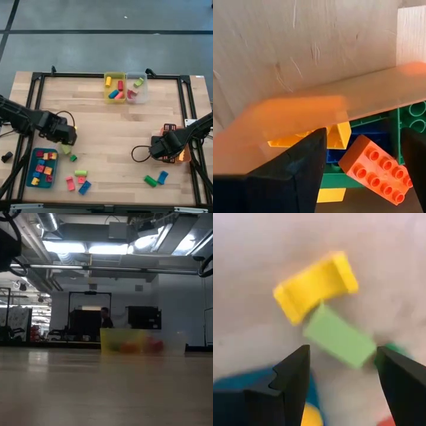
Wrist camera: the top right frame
<question>Does the robot need to move its hand up or down, as its camera sees things, to point at the orange bin at [334, 101]? Answer in a sentence.</question>
<answer>To line up on the orange bin at [334, 101], the camera view shows the gripper should go up.</answer>
<question>how much further does the gripper need to advance to be level with the orange bin at [334, 101]
(Unit: m) Answer in a sentence.</question>
<answer>For the fingertips to be even with the orange bin at [334, 101], the arm must advance 0.017 m.</answer>
<question>How far does the camera sit from the orange brick at [376, 168] (m)? Answer in a sentence.</question>
<answer>In this image, the depth of the orange brick at [376, 168] is roughly 0.153 m.</answer>
<question>Is the tool tip left of the orange brick at [376, 168]?</question>
<answer>Yes</answer>
<question>gripper to the orange bin at [334, 101]: go left or go right? Answer in a sentence.</question>
<answer>From the hand's current position, the orange bin at [334, 101] is to the left.</answer>
<question>What up/down adjustment of the end effector, in its own frame, centers it on the orange brick at [376, 168] (m)? Answer in a sentence.</question>
<answer>The end-effector-frame vertical offset from the gripper line to the orange brick at [376, 168] comes out to 0.043 m down.</answer>
